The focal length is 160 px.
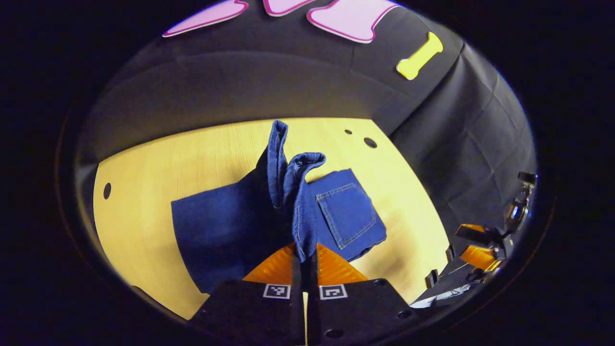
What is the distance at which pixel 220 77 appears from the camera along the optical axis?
0.19m

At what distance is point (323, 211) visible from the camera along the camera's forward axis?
26.6 cm

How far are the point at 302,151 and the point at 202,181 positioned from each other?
25.3 centimetres

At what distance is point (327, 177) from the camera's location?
12.41 inches

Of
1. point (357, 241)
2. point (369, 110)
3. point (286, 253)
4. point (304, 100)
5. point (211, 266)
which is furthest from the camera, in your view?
point (369, 110)

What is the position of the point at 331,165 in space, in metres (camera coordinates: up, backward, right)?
(0.030, -0.386, 0.063)

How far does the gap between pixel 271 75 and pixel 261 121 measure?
6.97 inches

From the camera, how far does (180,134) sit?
0.31m

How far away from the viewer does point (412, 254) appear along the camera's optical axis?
0.30 meters

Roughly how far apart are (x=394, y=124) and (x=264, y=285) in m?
0.91

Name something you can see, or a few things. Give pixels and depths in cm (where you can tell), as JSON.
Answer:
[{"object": "blue jeans", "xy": [346, 216], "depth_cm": 27.1}, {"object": "pale wooden table", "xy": [144, 192]}, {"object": "legs", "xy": [216, 226], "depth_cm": 21.9}, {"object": "cuffs", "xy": [276, 159]}]

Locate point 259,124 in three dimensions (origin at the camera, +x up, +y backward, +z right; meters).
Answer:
(0.163, -0.393, -0.133)

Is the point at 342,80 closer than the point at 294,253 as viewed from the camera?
No

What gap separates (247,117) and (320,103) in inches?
8.27

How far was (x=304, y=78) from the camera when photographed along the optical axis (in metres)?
0.28

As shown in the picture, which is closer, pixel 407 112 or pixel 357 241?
pixel 357 241

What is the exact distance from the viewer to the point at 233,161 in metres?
0.32
